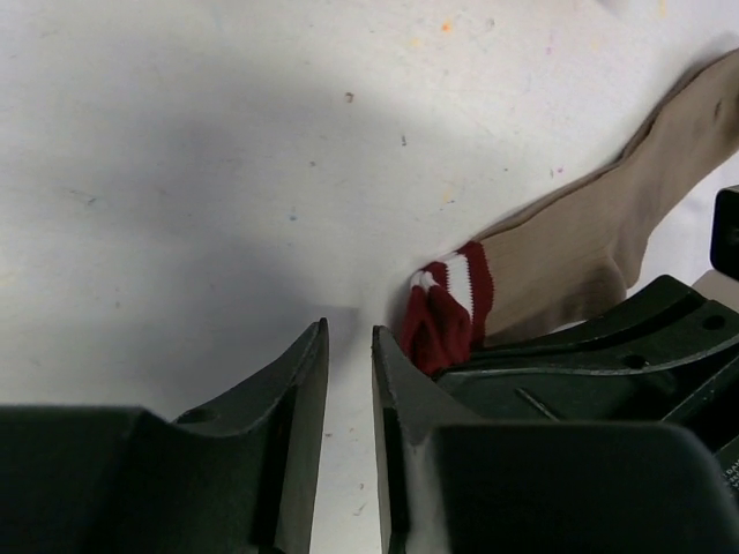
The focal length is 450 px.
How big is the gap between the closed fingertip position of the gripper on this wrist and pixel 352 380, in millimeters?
36

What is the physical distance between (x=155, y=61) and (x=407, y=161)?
0.083 m

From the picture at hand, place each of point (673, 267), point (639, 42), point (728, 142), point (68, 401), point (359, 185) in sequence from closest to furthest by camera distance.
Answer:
point (68, 401) < point (359, 185) < point (639, 42) < point (728, 142) < point (673, 267)

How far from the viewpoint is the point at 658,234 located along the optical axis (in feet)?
1.003

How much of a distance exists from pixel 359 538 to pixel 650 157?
253 millimetres

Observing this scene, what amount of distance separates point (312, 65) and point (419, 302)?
0.295ft

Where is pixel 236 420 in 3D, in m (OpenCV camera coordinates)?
(-0.021, 0.022, 0.072)

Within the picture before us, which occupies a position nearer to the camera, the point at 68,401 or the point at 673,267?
the point at 68,401

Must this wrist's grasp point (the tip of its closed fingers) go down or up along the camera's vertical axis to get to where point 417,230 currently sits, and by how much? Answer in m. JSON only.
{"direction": "up", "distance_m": 0.036}

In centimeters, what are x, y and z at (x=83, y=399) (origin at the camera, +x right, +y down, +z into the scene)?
(-7.6, 3.2, 12.0)

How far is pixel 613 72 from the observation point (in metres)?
0.211

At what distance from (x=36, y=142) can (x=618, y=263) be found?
27.7 cm

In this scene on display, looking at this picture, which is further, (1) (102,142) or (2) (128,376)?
(2) (128,376)

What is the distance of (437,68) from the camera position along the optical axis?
15.1cm

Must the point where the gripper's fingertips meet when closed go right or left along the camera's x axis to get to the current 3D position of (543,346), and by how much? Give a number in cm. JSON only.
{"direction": "right", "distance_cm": 8.1}

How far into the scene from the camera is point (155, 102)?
0.106m

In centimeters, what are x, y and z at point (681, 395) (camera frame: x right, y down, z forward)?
(12.3, 4.5, 17.4)

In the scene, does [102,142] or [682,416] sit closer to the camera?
[102,142]

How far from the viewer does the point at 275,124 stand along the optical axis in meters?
0.125

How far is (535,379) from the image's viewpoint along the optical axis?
18.4cm

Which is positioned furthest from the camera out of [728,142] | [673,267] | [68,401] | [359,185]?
[673,267]

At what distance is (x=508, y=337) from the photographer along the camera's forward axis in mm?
226

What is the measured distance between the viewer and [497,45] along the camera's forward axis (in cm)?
16.3

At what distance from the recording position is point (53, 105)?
0.314 ft

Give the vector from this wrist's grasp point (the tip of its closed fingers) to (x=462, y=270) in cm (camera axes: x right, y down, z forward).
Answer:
(4.5, -2.2, 3.8)

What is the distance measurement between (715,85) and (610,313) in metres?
0.167

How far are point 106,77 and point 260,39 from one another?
38 millimetres
